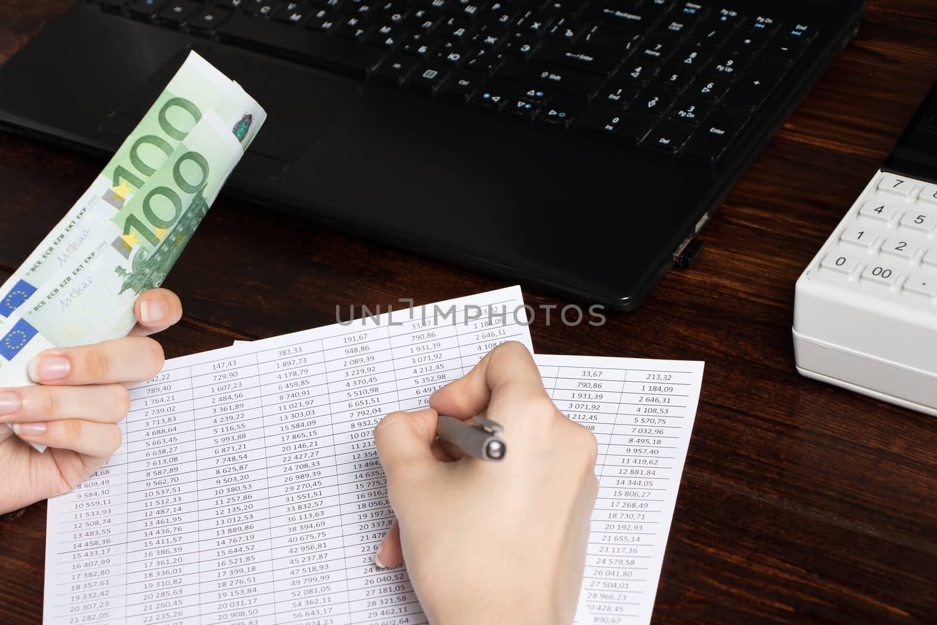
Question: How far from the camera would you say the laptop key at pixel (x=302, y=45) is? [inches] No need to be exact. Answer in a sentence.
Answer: The image puts the laptop key at pixel (x=302, y=45) at a depth of 32 inches.

